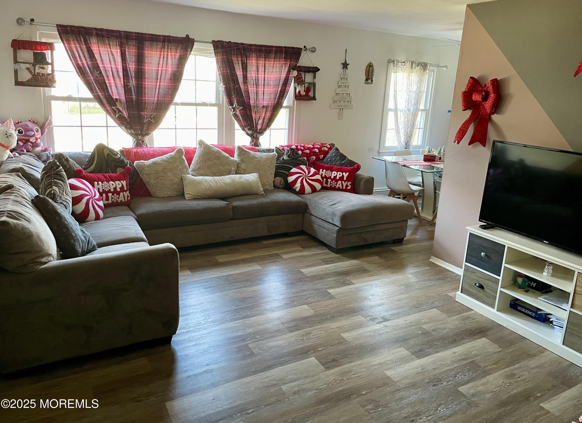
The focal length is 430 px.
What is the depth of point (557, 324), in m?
2.811
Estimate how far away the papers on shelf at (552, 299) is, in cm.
282.8
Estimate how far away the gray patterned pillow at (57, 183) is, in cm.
298.8
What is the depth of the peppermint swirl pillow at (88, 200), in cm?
340.6
